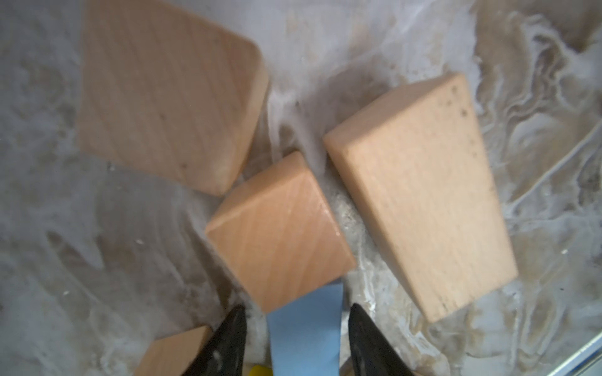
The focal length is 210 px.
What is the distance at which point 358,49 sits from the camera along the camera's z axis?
2.59 inches

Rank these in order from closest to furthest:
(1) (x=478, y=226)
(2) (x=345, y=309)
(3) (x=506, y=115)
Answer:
(1) (x=478, y=226)
(3) (x=506, y=115)
(2) (x=345, y=309)

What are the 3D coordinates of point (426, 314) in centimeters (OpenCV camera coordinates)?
(3.9, 3.4, 6.3)

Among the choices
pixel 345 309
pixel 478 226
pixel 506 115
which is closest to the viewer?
pixel 478 226

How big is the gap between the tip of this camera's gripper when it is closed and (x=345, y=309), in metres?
0.023

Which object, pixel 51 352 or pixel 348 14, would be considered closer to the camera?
pixel 348 14

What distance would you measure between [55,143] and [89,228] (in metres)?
0.029

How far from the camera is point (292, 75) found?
0.219 feet

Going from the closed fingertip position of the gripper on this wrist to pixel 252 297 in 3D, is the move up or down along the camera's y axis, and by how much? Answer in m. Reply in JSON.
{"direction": "up", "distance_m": 0.025}

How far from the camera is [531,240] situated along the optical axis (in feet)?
0.311

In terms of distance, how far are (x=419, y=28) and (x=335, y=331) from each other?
0.102m

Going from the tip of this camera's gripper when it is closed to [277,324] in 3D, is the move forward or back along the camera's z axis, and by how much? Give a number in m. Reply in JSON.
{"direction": "back", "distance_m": 0.019}

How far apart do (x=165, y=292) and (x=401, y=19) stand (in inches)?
4.99

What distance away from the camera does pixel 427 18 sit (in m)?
0.065

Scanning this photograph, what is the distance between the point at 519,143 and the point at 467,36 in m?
0.044

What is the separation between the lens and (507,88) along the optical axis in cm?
7.3

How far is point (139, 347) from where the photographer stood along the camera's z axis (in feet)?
0.318

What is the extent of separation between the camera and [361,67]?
6.7 cm

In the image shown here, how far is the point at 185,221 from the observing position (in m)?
0.079

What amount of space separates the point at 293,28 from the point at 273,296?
0.072 meters

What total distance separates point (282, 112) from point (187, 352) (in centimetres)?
9.7

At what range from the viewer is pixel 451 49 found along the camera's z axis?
68 mm

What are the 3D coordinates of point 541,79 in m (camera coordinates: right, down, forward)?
(0.084, -0.037, 0.073)

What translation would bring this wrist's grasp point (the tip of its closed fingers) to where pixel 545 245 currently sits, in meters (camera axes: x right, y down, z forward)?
(0.113, -0.028, 0.001)

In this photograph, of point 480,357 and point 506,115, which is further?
point 480,357

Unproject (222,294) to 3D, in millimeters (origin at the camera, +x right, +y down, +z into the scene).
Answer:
(-32, 40, 91)
